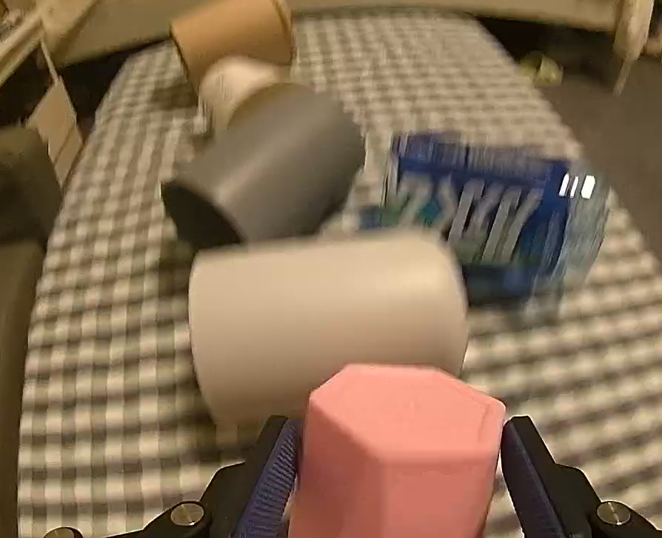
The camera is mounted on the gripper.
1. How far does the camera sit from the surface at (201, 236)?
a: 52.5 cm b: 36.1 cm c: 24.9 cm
c: 24.9 cm
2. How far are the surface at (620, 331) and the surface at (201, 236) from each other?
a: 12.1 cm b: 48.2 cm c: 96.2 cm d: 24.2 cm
d: 24.2 cm
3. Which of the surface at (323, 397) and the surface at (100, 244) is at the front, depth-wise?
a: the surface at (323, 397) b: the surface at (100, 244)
a: the surface at (323, 397)
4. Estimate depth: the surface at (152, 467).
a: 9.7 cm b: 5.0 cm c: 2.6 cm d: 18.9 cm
d: 18.9 cm
